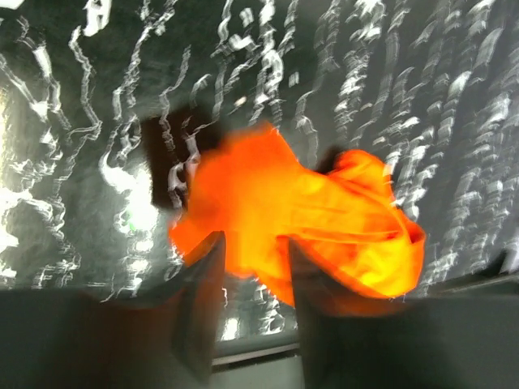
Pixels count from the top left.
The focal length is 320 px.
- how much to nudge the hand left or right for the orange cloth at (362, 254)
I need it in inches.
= 4.3 to the right
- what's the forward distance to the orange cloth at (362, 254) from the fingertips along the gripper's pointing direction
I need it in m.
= 0.090
